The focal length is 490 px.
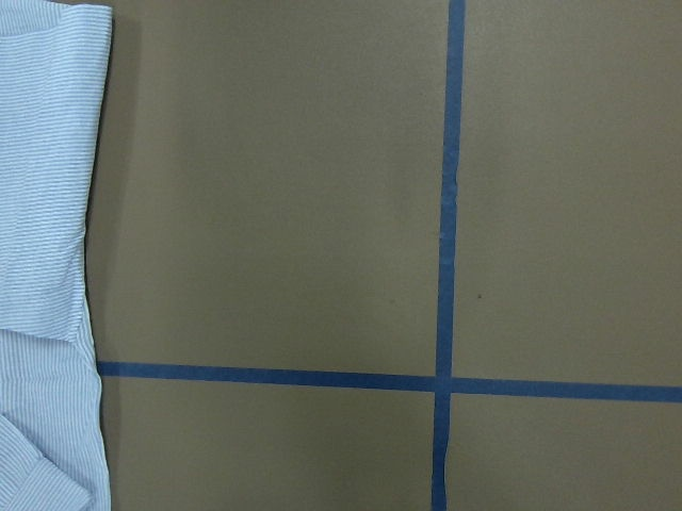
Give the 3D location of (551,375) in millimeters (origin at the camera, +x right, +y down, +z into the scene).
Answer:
(130, 76, 307)

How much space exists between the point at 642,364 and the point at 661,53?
0.625 feet

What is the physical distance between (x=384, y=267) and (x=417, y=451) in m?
0.120

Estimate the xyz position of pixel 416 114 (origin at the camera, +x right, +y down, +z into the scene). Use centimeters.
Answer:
(4.7, -8.8, 31.1)

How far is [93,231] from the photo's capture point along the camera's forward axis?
33.1 cm

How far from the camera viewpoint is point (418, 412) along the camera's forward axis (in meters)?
0.314

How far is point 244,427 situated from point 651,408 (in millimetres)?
256

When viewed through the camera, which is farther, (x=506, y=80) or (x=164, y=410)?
(x=164, y=410)

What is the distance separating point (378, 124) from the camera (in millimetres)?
314

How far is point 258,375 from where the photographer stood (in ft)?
1.058

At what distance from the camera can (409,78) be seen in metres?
0.311

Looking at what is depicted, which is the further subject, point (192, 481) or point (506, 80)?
point (192, 481)

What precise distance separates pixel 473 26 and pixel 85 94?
0.249m

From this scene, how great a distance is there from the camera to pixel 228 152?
322 millimetres

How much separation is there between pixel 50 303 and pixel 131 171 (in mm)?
100

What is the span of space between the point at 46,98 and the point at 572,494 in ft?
1.377

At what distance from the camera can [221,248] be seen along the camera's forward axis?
32.3cm

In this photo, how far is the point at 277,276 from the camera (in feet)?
1.052

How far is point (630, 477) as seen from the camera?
11.94 inches

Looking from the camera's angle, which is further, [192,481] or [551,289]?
[192,481]

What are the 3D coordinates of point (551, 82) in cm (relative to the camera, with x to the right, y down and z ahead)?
(12.9, -10.6, 30.4)
